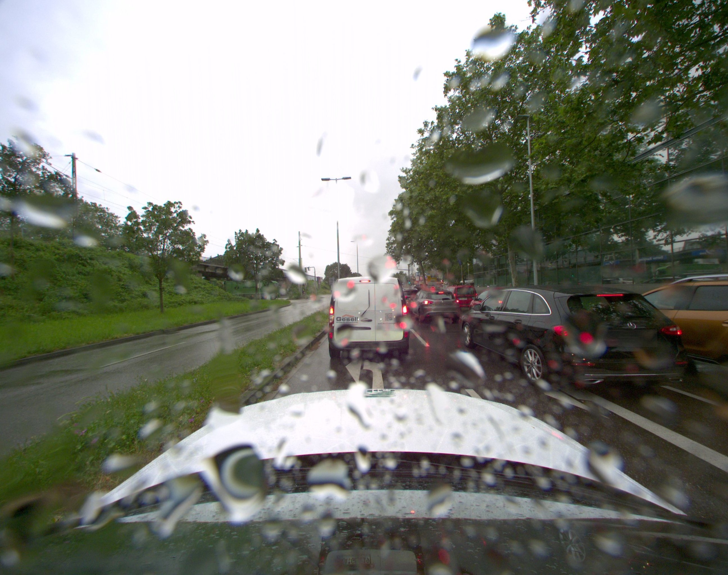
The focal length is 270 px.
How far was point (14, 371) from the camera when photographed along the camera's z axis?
7.33 metres

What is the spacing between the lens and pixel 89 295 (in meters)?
17.6

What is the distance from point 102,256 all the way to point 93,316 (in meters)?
13.7

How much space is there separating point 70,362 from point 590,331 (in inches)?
546

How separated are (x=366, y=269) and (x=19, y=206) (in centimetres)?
2297

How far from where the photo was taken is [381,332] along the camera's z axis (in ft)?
18.2

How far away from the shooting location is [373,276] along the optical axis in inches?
225

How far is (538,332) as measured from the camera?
3.99 metres

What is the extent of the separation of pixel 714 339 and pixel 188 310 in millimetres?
25558

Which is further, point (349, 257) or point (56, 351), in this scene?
point (56, 351)

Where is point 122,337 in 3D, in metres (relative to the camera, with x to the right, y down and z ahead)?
(-9.66, 1.99, 10.64)

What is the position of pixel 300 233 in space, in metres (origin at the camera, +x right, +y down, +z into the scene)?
(-13.48, -10.16, 53.33)

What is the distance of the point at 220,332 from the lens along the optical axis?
38.2 ft

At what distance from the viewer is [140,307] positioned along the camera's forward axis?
63.3 ft

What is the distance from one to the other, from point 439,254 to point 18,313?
106 feet

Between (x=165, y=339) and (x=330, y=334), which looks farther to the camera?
(x=165, y=339)

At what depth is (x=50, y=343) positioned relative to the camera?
8.66 meters

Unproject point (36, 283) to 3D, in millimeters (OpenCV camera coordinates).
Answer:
(-20225, -122, 16589)

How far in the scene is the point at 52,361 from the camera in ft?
26.9

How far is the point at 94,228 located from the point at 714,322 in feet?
284

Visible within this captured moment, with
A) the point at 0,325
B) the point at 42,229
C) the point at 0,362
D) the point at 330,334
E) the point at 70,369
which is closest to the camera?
the point at 330,334

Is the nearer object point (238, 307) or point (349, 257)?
point (349, 257)

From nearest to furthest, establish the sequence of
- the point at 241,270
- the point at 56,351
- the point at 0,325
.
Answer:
the point at 56,351
the point at 0,325
the point at 241,270
